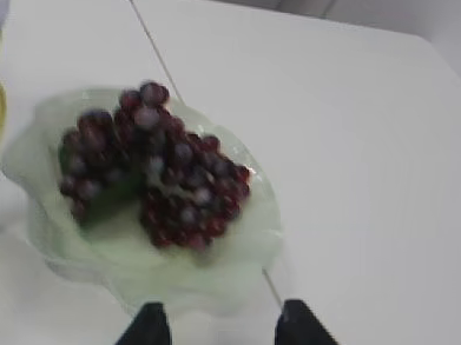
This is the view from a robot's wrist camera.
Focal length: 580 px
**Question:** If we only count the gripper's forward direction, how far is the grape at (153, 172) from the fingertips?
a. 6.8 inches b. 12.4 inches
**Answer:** b

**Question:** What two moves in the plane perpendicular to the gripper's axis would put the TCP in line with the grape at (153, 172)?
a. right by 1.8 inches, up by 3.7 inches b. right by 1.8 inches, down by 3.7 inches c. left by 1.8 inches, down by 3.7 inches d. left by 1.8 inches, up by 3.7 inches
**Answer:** c

